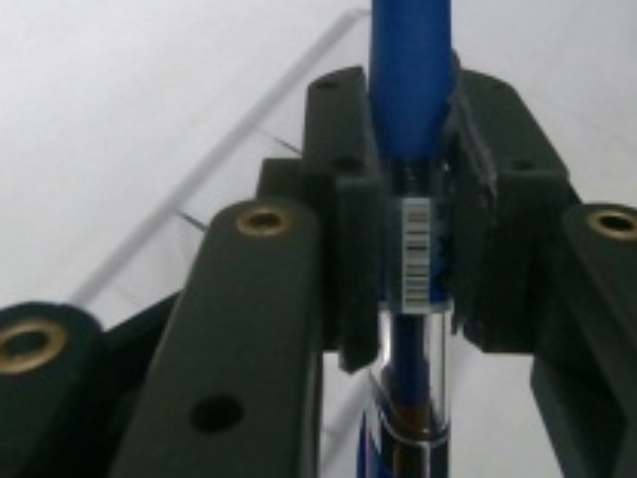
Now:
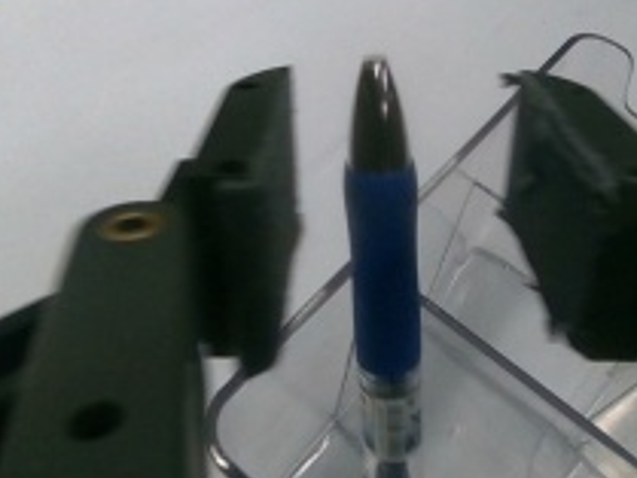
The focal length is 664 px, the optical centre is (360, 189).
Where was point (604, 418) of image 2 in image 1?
hidden
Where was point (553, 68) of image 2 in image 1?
hidden
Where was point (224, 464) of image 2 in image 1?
hidden
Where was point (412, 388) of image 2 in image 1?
moved
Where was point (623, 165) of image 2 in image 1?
on the gripper
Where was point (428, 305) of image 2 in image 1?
hidden
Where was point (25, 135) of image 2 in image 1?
out of view
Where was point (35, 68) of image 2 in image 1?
out of view
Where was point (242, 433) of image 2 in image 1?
hidden
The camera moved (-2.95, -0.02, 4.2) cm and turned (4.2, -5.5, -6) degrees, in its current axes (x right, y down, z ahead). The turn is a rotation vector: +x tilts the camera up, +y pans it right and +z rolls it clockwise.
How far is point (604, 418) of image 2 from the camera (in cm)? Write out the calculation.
Match in image 1: hidden, so can't triangulate
Estimated depth ≈ 20.7 cm
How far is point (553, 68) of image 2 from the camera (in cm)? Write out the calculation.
Match in image 1: hidden, so can't triangulate
Estimated depth ≈ 30.4 cm
